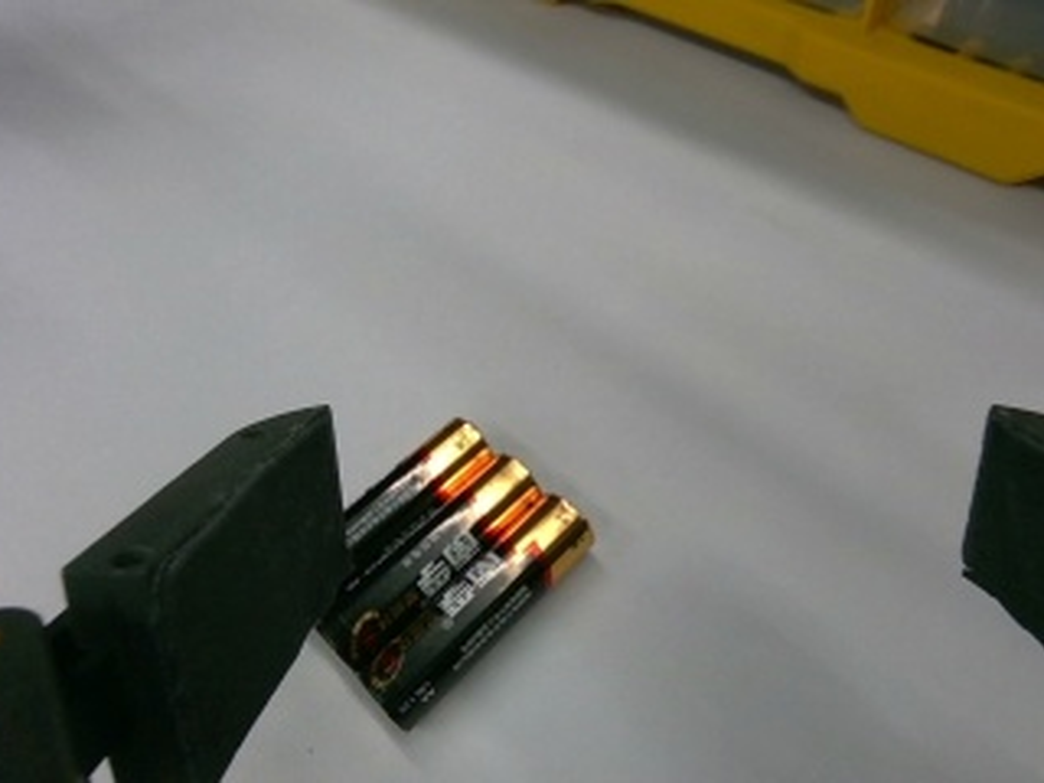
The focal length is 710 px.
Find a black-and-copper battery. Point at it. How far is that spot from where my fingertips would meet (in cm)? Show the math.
Where the fingertips would meet: pixel (645, 432), depth ≈ 11.2 cm
Black-and-copper battery: pixel (425, 660), depth ≈ 12.6 cm
Forward = object depth - fingertip depth = 12.6 - 11.2 = 1.4 cm
Right of the fingertips ≈ -3.8 cm
Down from the fingertips ≈ 4.2 cm
Total distance = sqrt(forward^2 + right^2 + down^2) = sqrt(1.4^2 + (-3.8)^2 + 4.2^2) = 5.8 cm
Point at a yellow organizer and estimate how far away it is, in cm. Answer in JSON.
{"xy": [1029, 132], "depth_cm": 19.2}
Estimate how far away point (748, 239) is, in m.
0.198
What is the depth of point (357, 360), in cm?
18.0
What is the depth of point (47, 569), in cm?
14.9
